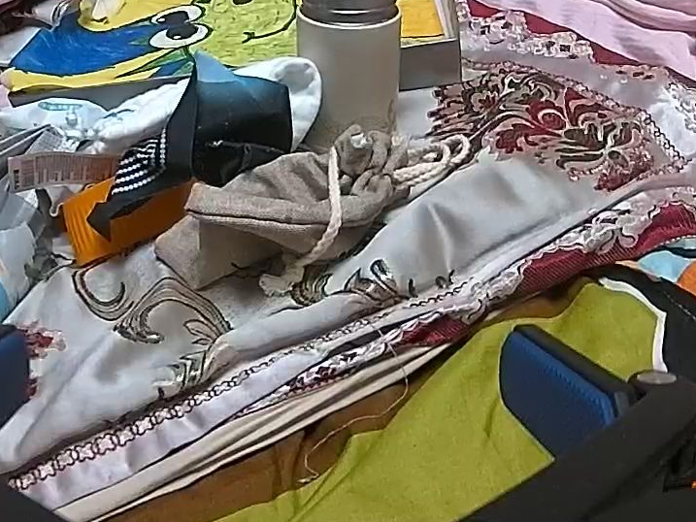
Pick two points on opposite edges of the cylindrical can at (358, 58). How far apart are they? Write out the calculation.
True span: about 5.1 cm
Opposite edges: (311, 61), (399, 57)
Apparent span = sqrt((399 - 311)^2 + (61 - 57)^2) = 88 px
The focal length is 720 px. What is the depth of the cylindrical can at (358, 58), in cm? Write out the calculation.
Depth = focal length * true span / apparent span = 720 * 5.1 / 88 = 41.7 cm
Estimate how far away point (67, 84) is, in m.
0.524
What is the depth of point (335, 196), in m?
0.280
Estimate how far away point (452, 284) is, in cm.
25.2
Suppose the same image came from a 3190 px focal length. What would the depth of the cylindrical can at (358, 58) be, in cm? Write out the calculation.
Depth = focal length * true span / apparent span = 3190 * 5.1 / 88 = 184.9 cm
